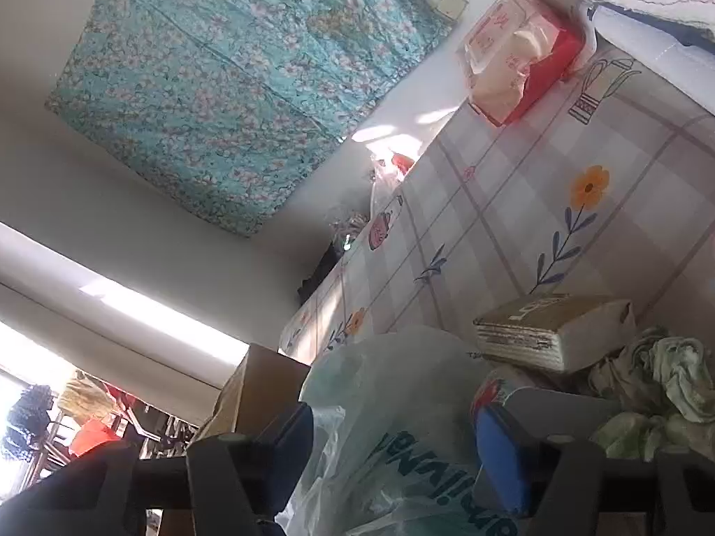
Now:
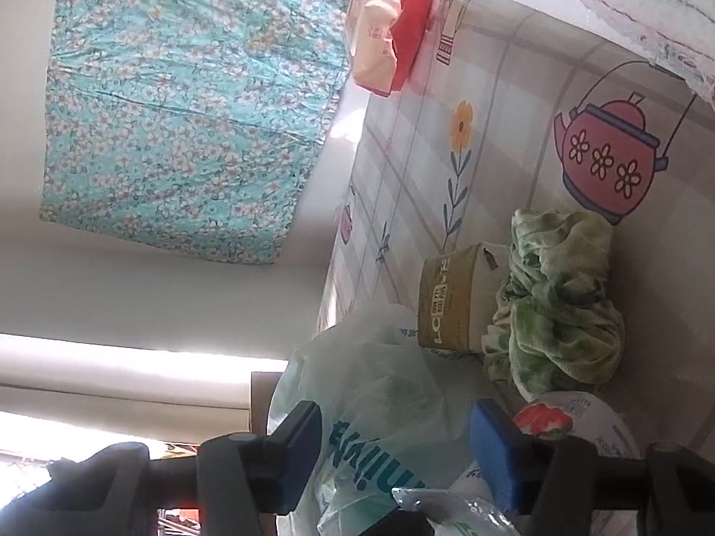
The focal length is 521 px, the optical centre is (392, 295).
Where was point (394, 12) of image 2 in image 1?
[539, 52]
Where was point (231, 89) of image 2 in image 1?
[278, 56]
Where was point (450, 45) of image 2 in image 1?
[593, 106]
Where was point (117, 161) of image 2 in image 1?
[141, 80]
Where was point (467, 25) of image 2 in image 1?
[623, 97]
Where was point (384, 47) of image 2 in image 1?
[514, 79]
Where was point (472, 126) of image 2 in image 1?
[605, 192]
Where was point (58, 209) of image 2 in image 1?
[65, 103]
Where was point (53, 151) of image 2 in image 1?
[84, 45]
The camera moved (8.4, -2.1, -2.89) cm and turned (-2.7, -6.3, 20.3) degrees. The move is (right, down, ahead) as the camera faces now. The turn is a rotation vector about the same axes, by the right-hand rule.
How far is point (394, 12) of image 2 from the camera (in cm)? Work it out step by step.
In image 1: (539, 52)
Lens distortion: too large to triangulate
Estimated depth ≈ 39.8 cm
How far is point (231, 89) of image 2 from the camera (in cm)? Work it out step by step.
In image 1: (278, 56)
Lens distortion: too large to triangulate
Estimated depth ≈ 190.0 cm
